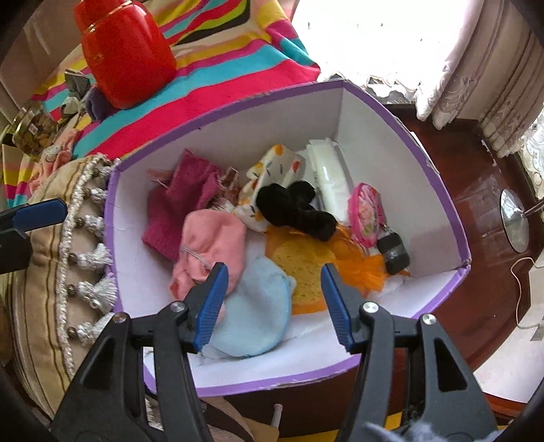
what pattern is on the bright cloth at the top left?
multicoloured stripes
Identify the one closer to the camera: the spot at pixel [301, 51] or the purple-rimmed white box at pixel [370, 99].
the purple-rimmed white box at pixel [370, 99]
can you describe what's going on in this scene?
a white bin with a purple rim holds a jumble of soft, crumpled items in maroon, pink, light blue, orange and black, plus a few other small things. a bright striped cloth with a red object on it is at the upper left, and dark gripper fingers reach in from the bottom. shiny dark brown flooring shows on the right.
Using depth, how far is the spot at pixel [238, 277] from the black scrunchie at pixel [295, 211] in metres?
0.095 meters
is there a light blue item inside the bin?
yes, there's a light blue cloth-like item near the front of the bin.
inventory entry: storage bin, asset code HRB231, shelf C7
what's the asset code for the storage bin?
the asset code is HRB231.
